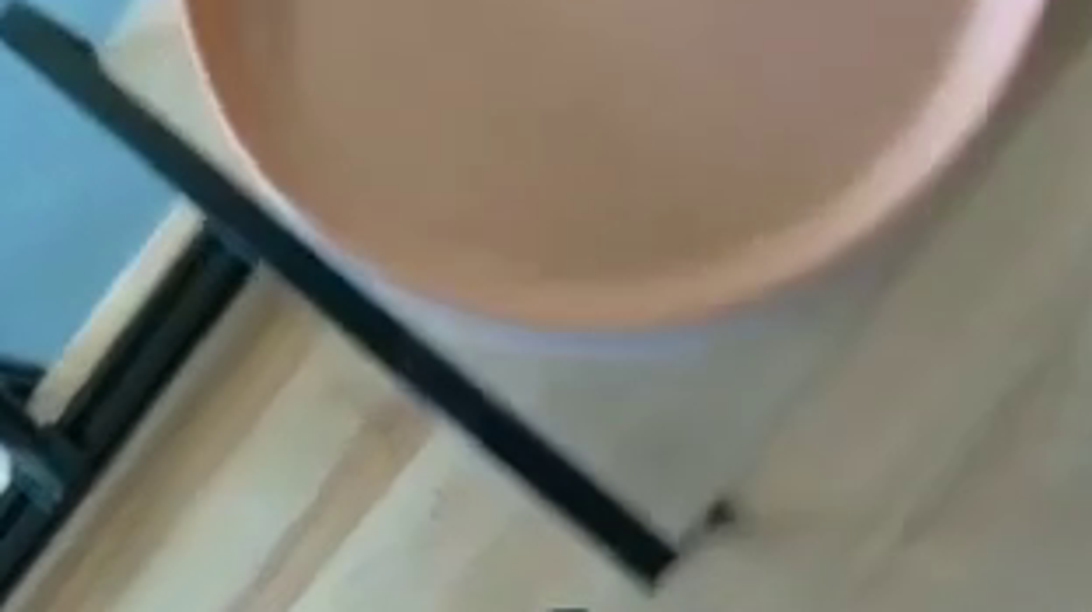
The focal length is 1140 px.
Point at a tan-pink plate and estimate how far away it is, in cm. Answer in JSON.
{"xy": [603, 57], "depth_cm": 25.5}
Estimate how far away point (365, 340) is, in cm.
23.8
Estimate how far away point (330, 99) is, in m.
0.255
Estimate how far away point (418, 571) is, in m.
0.417
